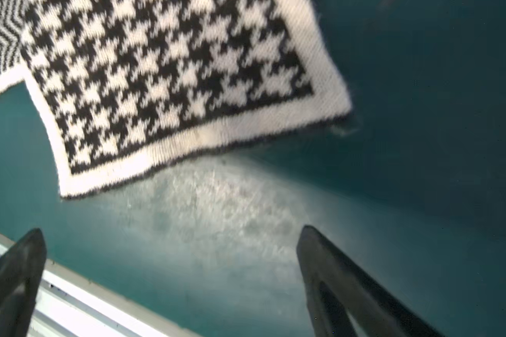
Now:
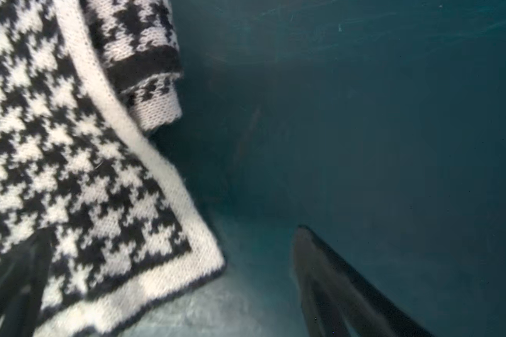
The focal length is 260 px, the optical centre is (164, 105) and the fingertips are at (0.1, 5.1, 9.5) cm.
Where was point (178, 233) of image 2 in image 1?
[301, 77]
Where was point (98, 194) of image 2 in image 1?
[218, 34]
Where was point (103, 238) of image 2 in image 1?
[222, 73]
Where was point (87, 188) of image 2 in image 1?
[208, 28]
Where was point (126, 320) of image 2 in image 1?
[241, 141]
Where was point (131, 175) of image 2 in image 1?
[256, 14]
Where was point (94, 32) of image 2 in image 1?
out of view
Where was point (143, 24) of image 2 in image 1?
out of view
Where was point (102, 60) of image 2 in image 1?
out of view
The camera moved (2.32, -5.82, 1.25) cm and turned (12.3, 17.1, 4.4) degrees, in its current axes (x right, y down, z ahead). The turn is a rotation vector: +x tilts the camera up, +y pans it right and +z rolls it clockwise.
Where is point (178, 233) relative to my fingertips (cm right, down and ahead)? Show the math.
Same point in image 1: (301, 77)
Lens distortion: small, but non-square pixels can throw off triangulation
Estimated depth: about 15.7 cm
Right of the camera: about 0.9 cm
Down from the camera: about 7.3 cm
From the fingertips = (right, down, depth) - fingertips = (0.9, 7.3, 15.7) - (0.1, 5.1, 9.5) = (0.8, 2.2, 6.2) cm
Between the fingers? no
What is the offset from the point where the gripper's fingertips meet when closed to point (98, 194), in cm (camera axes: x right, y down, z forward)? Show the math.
Same point in image 1: (218, 34)
Lens distortion: small, but non-square pixels can throw off triangulation
Estimated depth: about 16.2 cm
Right of the camera: about -4.1 cm
Down from the camera: about 5.2 cm
From the fingertips = (right, down, depth) - fingertips = (-4.1, 5.2, 16.2) - (0.1, 5.1, 9.5) = (-4.2, 0.1, 6.7) cm
Between the fingers? no
